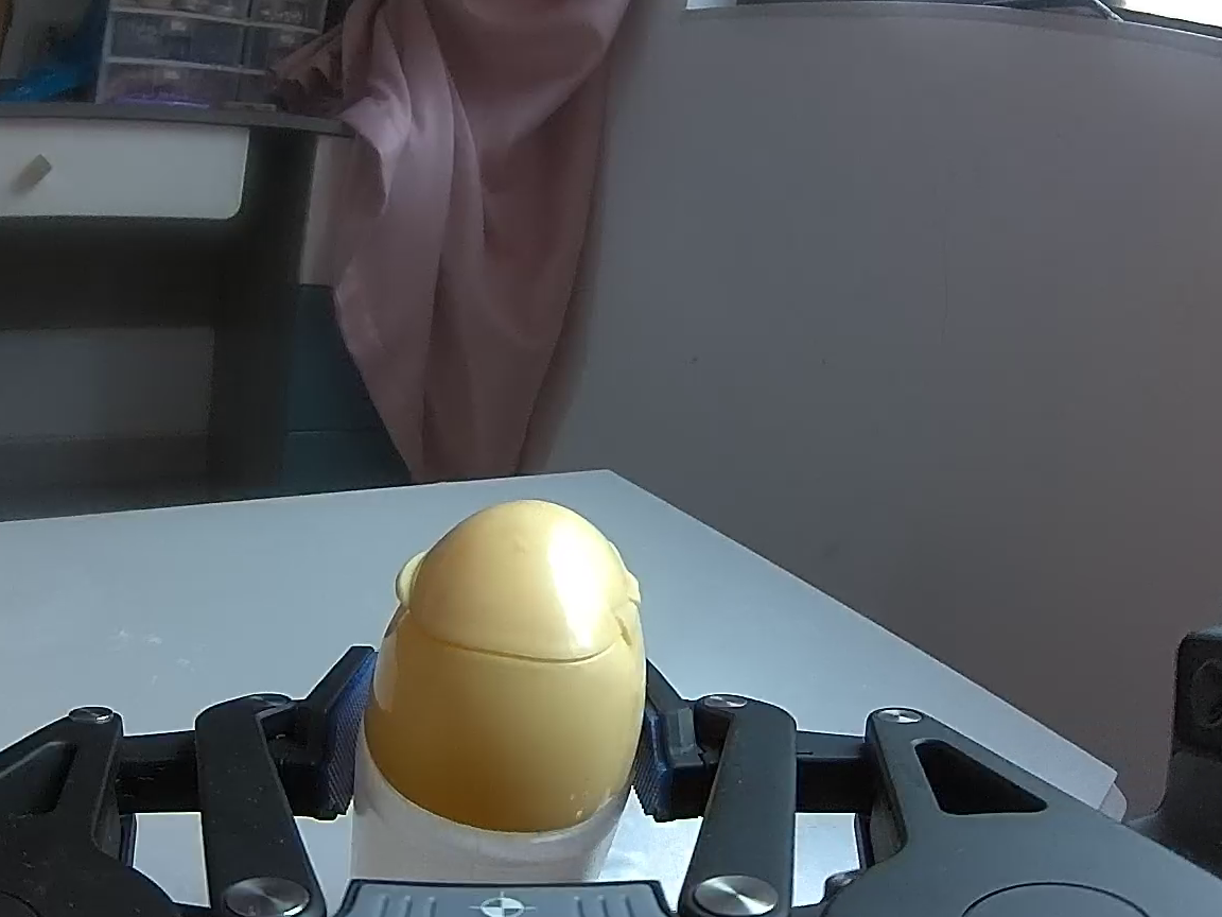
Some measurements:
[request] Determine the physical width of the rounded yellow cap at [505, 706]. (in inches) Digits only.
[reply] 1.4
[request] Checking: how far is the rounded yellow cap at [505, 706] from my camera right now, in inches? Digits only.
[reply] 4.0
